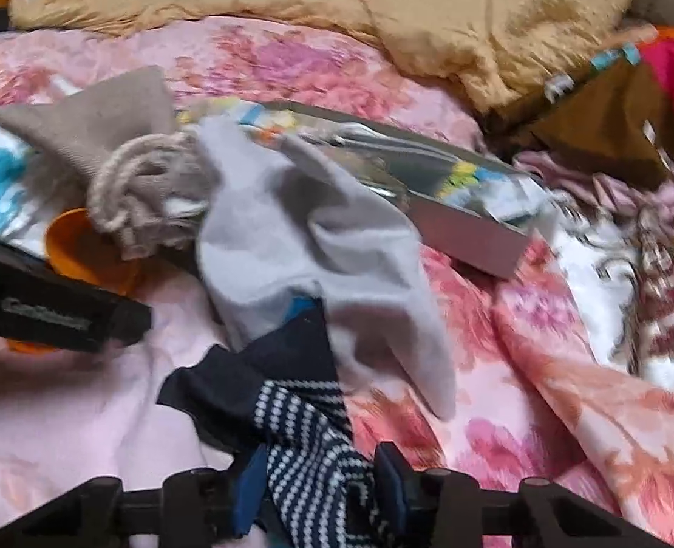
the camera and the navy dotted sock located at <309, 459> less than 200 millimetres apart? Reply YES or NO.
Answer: YES.
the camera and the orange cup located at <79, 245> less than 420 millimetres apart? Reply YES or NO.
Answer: YES.
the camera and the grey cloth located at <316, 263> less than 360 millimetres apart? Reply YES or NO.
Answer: YES.
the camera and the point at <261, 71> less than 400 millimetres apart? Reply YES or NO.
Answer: NO.
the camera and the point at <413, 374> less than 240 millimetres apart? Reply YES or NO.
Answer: YES.
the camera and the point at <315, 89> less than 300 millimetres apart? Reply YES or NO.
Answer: NO.
